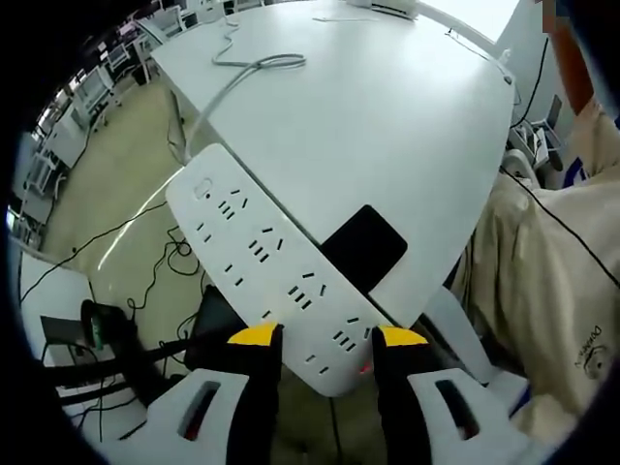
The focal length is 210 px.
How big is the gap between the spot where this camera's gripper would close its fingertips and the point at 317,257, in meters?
0.036

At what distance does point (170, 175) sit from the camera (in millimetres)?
981

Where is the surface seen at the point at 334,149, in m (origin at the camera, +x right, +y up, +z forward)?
(0.010, 0.077, 0.177)

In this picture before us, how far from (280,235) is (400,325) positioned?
0.369 feet

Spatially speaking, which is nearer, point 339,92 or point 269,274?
point 269,274

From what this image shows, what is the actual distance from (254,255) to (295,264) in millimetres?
30

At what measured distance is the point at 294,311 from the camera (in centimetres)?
12.5

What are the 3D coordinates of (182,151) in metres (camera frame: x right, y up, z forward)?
(-0.728, 0.420, 0.803)

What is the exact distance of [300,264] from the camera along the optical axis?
5.21 inches

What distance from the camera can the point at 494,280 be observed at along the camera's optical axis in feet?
0.814

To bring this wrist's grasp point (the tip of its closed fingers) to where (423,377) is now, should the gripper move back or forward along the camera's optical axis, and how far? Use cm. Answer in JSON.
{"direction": "back", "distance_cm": 7.1}

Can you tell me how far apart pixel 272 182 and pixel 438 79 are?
385mm

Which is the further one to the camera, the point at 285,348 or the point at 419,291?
the point at 419,291

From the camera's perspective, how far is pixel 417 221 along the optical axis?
0.536 ft

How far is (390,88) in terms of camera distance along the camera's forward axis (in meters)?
0.224

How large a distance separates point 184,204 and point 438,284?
0.224 meters

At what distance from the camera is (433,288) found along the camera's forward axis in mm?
148

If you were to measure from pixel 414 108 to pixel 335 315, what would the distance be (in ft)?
0.862

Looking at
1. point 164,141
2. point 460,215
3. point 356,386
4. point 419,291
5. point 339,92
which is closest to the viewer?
point 356,386

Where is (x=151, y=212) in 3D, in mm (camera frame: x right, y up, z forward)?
(-1038, 123, 898)

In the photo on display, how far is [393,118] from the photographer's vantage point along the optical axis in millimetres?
201

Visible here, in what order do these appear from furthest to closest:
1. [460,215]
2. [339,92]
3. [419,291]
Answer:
1. [339,92]
2. [460,215]
3. [419,291]

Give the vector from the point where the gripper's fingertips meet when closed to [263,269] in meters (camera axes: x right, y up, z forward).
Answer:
(-0.038, 0.026, 0.006)

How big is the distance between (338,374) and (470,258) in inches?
12.73

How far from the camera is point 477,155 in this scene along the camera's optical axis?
0.668 feet

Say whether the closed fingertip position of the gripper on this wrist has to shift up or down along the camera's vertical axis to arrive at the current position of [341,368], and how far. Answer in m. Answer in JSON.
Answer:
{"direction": "down", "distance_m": 0.041}

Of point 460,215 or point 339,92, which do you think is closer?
point 460,215
